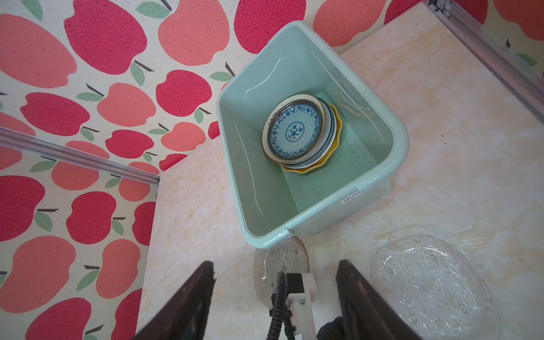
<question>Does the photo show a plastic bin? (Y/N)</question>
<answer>Y</answer>
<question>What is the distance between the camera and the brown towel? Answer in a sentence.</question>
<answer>This photo doesn't show any brown towel.</answer>
